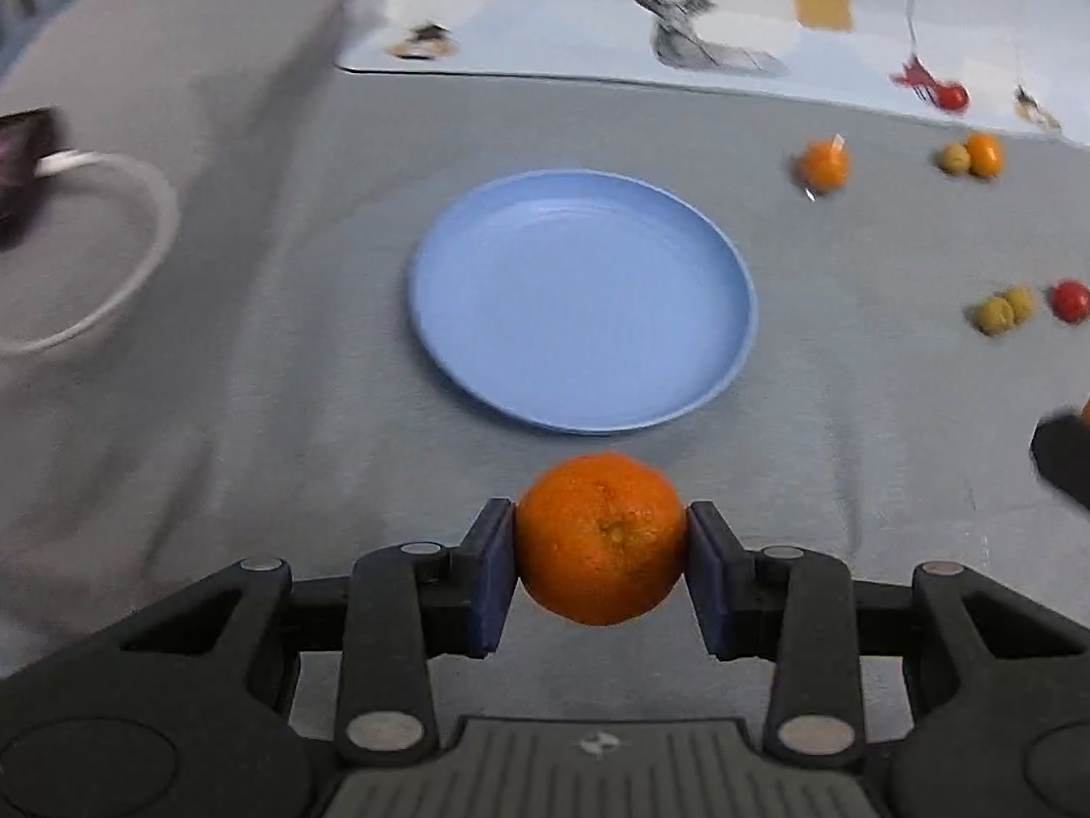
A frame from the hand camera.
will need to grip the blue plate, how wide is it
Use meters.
Around 0.194 metres

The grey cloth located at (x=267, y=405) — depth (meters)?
Around 0.361 metres

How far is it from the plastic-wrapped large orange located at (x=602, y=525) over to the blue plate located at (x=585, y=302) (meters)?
Around 0.303 metres

